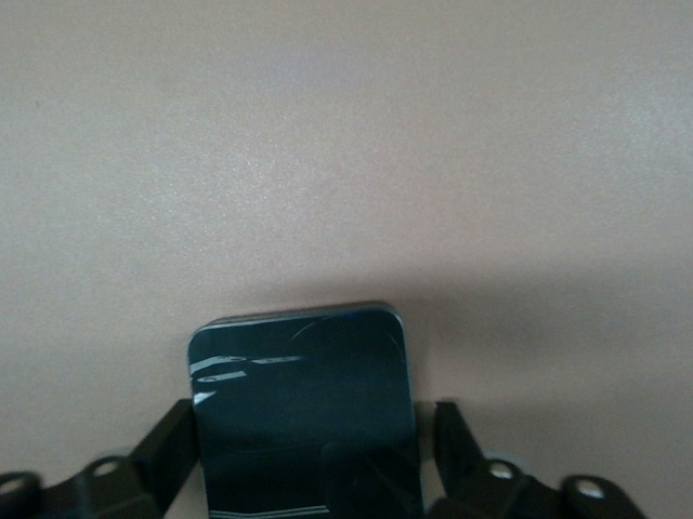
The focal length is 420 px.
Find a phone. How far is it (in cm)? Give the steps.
Pixel: (301, 395)
Edge pixels: (198, 431), (413, 409)
Span in pixels = √((413 - 198)² + (431 - 409)²) = 216 px
Actual span ≈ 7.0 cm
Distance = focal length × actual span / span in pixels = 420 × 7.0 / 216 = 13.6 cm
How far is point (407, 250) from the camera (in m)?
0.150
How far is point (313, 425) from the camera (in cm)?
13.6
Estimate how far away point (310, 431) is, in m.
0.135
